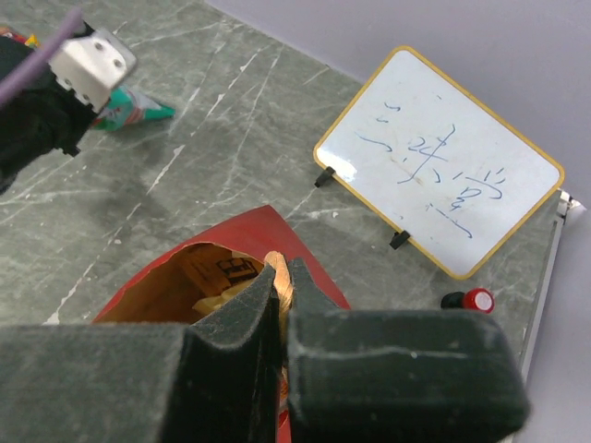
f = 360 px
Query: Is the red-capped black marker seen at (478, 299) closest to the left or right edge of the photo?
Options: right | left
Result: right
Query: To spot the red-capped black marker seen at (478, 299) near the end of an edge-to-edge sweep of the photo, should the sweep begin at the left or right edge?
Options: right | left
Result: left
